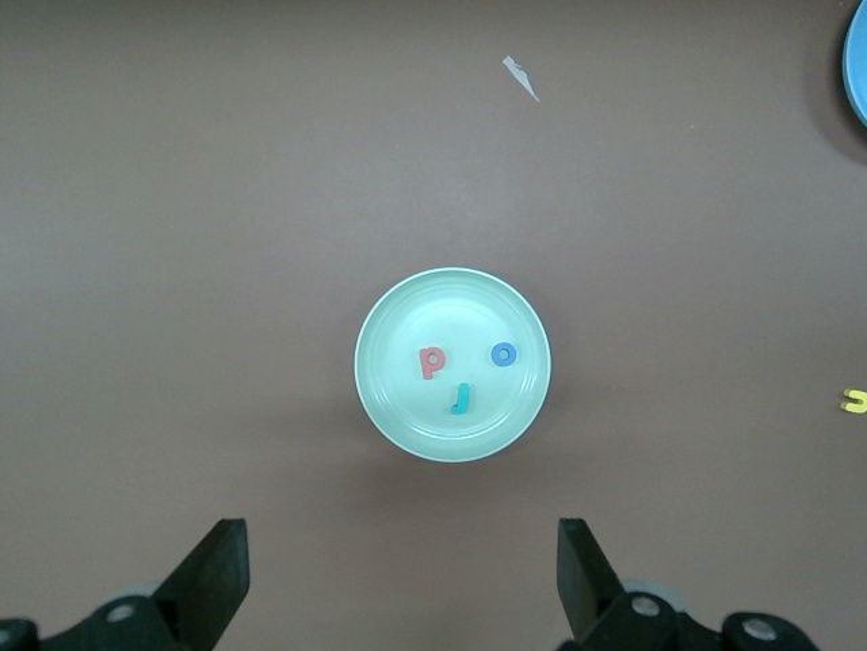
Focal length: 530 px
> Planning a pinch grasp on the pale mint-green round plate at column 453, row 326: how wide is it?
195 mm
